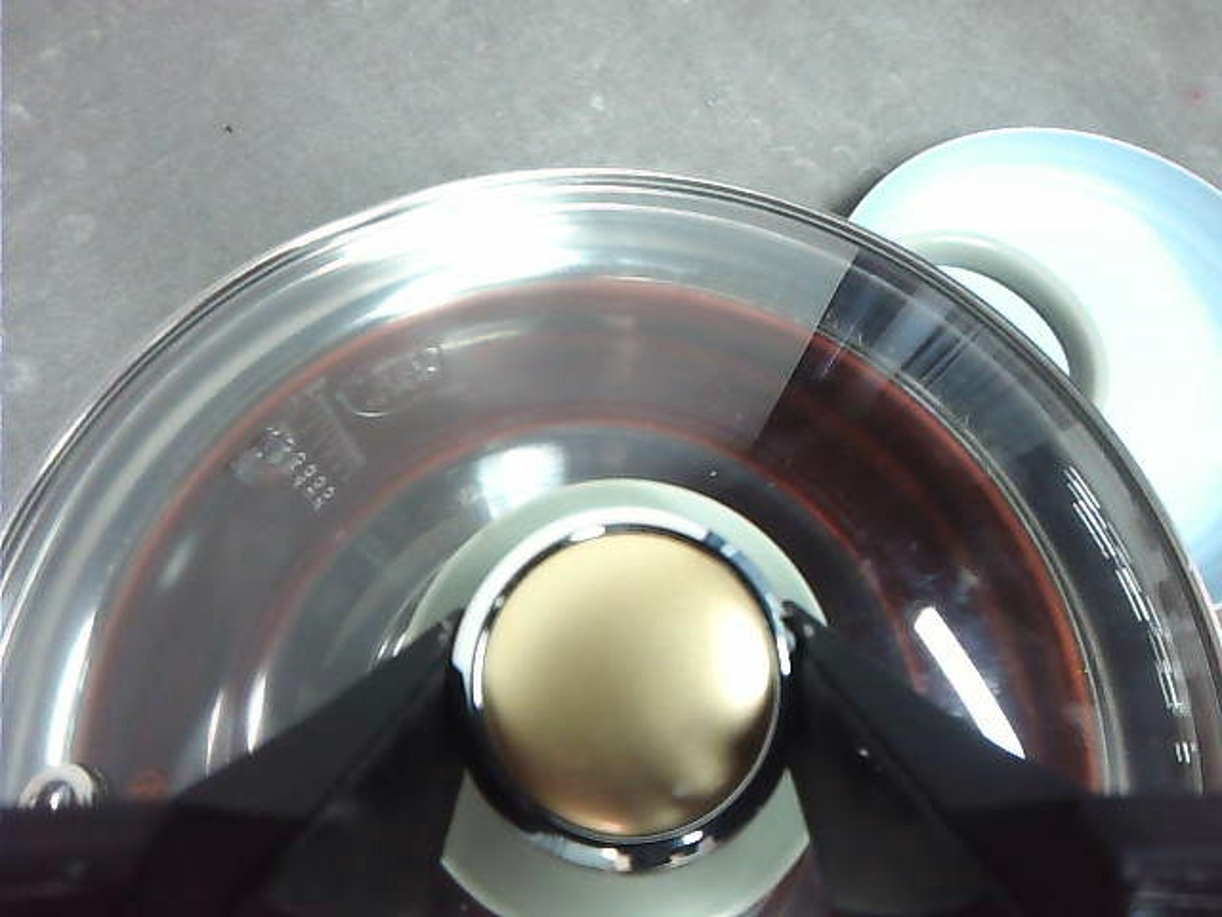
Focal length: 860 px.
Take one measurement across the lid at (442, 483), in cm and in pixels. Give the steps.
Physical span ≈ 22.5 cm
Edge pixels: (37, 486), (1141, 480)
Span in the image = √((1141 - 37)² + (486 - 480)²) = 1104 px
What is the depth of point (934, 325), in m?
0.200
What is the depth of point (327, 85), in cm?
37.7
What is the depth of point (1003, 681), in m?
0.195
